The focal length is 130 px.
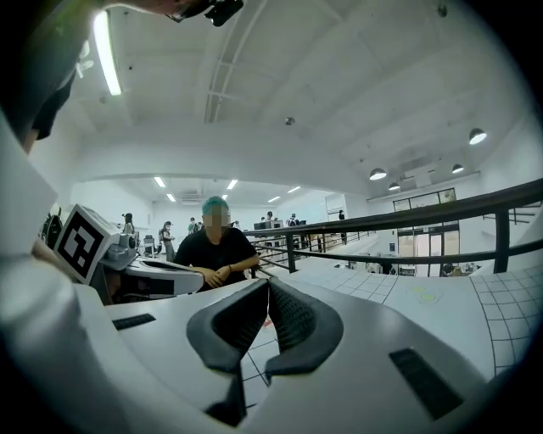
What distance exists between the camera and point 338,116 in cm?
247.3

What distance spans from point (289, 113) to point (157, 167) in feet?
9.840

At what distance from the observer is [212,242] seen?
0.860m

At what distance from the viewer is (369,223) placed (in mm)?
571

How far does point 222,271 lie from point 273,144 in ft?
10.257

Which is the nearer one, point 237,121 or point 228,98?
point 228,98

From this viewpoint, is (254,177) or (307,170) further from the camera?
(307,170)

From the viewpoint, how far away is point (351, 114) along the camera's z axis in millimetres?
2356

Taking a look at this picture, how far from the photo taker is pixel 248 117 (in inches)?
100.80

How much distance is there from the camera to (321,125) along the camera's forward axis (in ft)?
9.234

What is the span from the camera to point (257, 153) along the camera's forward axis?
2.814m

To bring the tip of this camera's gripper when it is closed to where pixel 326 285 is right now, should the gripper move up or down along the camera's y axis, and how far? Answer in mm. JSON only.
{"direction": "down", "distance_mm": 239}

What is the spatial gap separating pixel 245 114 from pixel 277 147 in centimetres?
110.6

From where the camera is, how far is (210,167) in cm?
230.7

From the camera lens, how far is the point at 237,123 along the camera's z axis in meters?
2.553

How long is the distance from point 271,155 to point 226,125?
4.163ft

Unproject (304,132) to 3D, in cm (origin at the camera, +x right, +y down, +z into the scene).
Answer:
(96.6, -224.6, 311.5)

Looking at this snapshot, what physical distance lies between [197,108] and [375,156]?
18.294 feet

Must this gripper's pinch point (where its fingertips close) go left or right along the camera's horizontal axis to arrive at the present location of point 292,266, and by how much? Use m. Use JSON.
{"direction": "right", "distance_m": 0.229}

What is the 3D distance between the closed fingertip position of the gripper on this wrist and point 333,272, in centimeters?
62.6

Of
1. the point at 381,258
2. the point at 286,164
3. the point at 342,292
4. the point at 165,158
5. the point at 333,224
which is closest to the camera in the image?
the point at 342,292

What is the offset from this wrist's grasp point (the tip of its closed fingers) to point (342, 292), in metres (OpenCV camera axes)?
(0.269, 0.227, 0.273)

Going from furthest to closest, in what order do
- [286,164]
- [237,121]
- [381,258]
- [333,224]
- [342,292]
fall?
[286,164], [237,121], [333,224], [381,258], [342,292]

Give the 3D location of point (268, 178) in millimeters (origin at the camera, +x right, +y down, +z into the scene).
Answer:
(-14, -847, 2973)

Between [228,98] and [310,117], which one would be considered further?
[310,117]

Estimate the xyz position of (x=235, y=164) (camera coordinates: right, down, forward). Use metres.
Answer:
(-0.714, -1.062, 2.565)

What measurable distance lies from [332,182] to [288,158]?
1.911m
